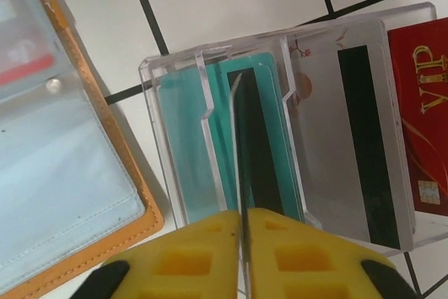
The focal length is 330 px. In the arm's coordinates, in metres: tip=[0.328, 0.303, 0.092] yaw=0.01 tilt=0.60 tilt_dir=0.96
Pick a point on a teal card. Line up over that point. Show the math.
Teal card: pixel (264, 143)
Going straight down, the gripper lands at: (195, 185)
Gap right in the picture ≈ 0.024 m
Gap up in the picture ≈ 0.019 m
Picture right, in the arm's axes = (cos(yaw), sin(yaw)) = (cos(0.01), sin(0.01)) = (1.000, 0.010)
Picture up, in the arm's axes = (-sin(yaw), cos(yaw)) = (-0.010, 1.000)
Move = gap right × picture right + gap up × picture up = 0.024 × (1.000, 0.010) + 0.019 × (-0.010, 1.000) = (0.024, 0.019) m
Goal = tip + move = (0.328, 0.303) + (0.024, 0.019) = (0.352, 0.322) m
Distance to move = √(0.024² + 0.019²) = 0.031 m
Lined up already (within 0.02 m)? 0.031 ≥ 0.02, so no
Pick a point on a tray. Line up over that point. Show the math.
Tray: pixel (321, 84)
Going straight down, the gripper lands at: (195, 185)
Gap right in the picture ≈ 0.051 m
Gap up in the picture ≈ 0.042 m
Picture right, in the arm's axes = (cos(yaw), sin(yaw)) = (cos(0.01), sin(0.01)) = (1.000, 0.010)
Picture up, in the arm's axes = (-sin(yaw), cos(yaw)) = (-0.010, 1.000)
Move = gap right × picture right + gap up × picture up = 0.051 × (1.000, 0.010) + 0.042 × (-0.010, 1.000) = (0.051, 0.043) m
Goal = tip + move = (0.328, 0.303) + (0.051, 0.043) = (0.379, 0.346) m
Distance to move = √(0.051² + 0.043²) = 0.067 m
Lined up already (within 0.02 m)? 0.067 ≥ 0.02, so no
